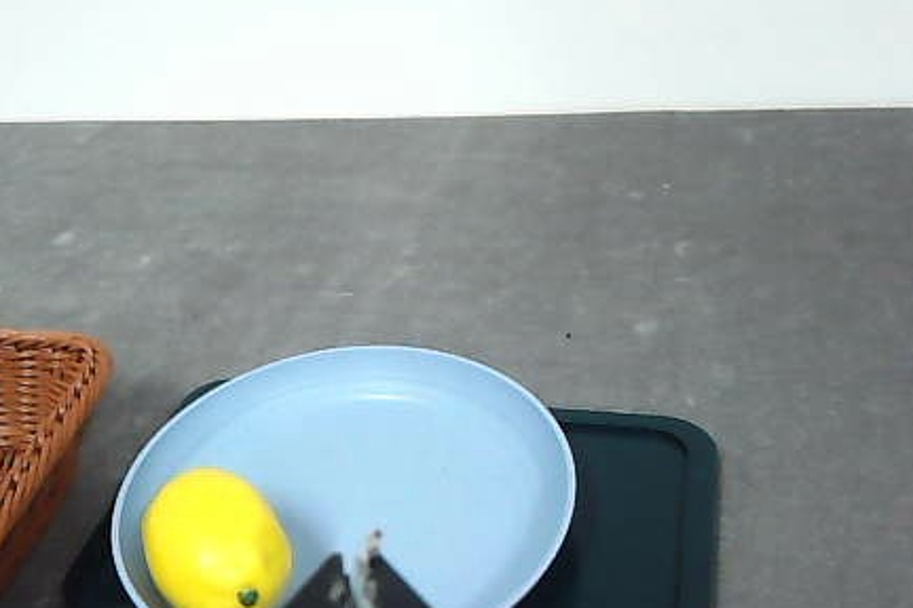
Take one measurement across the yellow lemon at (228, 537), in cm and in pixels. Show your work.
Real span ≈ 5.3 cm
Edges: (165, 600), (266, 500)
Apparent span = √((266 − 165)² + (600 − 500)²) = 142 px
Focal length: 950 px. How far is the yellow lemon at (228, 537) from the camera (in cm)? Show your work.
Distance = focal length × real span / apparent span = 950 × 5.3 / 142 = 35.5 cm
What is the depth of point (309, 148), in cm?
74.4
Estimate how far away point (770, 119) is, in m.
0.675
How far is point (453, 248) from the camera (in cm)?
60.3
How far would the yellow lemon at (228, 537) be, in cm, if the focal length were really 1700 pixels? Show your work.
Distance = focal length × real span / apparent span = 1700 × 5.3 / 142 = 63.5 cm
